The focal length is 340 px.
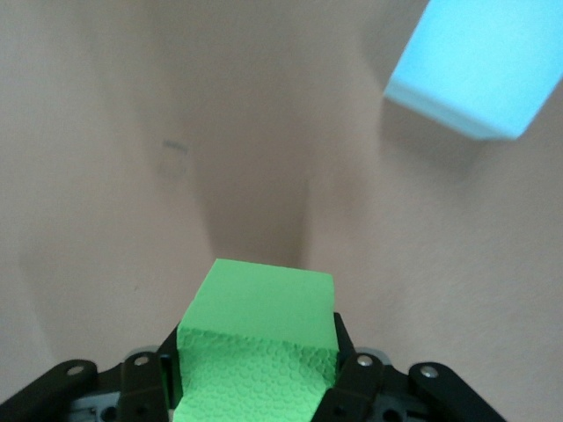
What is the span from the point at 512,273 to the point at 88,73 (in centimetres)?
31.9

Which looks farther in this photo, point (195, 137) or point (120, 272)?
point (120, 272)

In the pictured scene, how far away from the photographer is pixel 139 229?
10.33 inches

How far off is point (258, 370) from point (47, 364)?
0.297m

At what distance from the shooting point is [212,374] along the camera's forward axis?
4.79 inches

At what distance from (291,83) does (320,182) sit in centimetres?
6.6

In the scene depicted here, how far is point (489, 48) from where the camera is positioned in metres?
0.139

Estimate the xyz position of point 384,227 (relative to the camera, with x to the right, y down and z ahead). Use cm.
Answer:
(6.5, 0.8, 22.1)

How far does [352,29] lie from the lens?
20.2 cm

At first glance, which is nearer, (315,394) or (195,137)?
(315,394)

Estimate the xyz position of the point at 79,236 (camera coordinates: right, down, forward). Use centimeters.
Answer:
(-16.7, 1.8, 27.6)

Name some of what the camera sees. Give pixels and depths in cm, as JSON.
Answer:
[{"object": "light blue block", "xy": [479, 66], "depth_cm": 14.1}, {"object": "green block", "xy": [259, 352], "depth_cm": 11.9}]

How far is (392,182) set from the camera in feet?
0.704

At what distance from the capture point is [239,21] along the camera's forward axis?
215mm

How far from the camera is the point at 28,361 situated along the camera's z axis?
31.7cm

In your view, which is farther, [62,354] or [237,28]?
[62,354]

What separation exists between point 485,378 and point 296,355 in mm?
179

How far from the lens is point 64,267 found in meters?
0.286
